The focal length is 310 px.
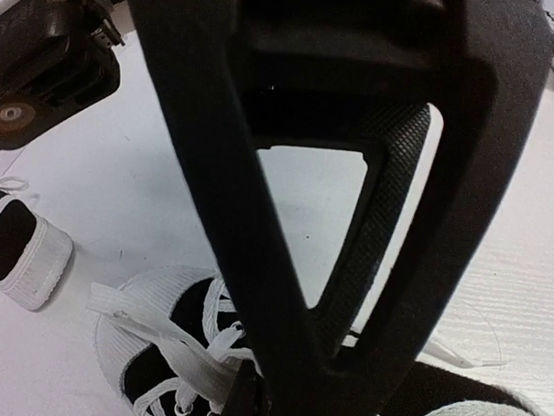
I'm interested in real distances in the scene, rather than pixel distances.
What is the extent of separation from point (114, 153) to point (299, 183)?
20.2 centimetres

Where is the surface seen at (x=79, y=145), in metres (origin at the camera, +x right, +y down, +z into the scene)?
(-0.242, -0.077, 0.324)

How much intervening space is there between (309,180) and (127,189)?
15.9 centimetres

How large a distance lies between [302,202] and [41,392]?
0.239 m

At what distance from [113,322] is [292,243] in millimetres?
116

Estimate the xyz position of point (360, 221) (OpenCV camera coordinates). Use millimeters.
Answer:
(21, 3, 77)

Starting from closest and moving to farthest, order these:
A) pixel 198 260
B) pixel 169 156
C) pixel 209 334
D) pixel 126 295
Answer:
1. pixel 209 334
2. pixel 126 295
3. pixel 198 260
4. pixel 169 156

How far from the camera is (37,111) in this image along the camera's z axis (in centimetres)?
6.1

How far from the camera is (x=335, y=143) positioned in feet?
0.238

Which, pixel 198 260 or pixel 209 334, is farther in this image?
pixel 198 260

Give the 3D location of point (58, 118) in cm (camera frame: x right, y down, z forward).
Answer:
(-6.1, -2.5, 6.9)

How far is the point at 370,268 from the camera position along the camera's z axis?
76 mm

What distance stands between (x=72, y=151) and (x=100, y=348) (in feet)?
0.922

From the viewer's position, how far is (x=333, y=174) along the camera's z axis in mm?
222

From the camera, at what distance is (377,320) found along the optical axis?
50 mm

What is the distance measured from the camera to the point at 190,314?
136 millimetres

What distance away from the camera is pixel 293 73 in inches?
1.73

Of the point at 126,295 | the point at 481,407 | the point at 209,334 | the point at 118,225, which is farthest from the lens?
the point at 118,225

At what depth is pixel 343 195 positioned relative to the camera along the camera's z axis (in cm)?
21.0

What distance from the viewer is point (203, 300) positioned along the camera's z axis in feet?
0.458

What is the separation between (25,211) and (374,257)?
244mm

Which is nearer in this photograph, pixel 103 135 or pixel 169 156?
pixel 169 156

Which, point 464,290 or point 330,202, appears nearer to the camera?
point 464,290
